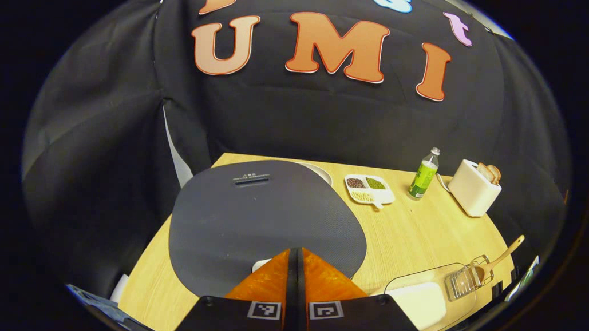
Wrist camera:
[INFO] line length the surface at <400, 257> to the surface at <256, 90>: 765 millimeters
[INFO] measured depth of the surface at <400, 257>: 332 millimeters
[INFO] camera range to the surface at <220, 235>: 179 millimeters
[INFO] the surface at <256, 90> depth value: 638 millimeters
[INFO] the surface at <173, 107> depth value: 714 millimeters
